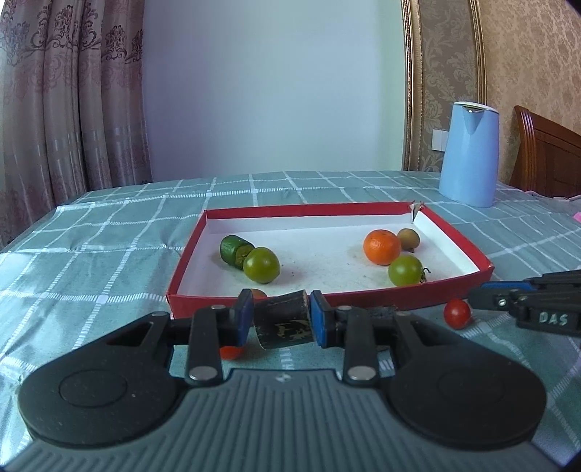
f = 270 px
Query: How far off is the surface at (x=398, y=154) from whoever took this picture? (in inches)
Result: About 44.6 in.
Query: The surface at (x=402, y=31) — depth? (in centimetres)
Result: About 88.5 cm.
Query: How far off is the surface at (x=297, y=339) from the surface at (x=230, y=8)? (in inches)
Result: About 53.6 in.
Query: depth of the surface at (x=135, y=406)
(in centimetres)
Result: About 4.4 cm.
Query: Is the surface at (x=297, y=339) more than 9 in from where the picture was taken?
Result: No.
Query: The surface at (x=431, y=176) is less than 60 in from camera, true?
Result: Yes.
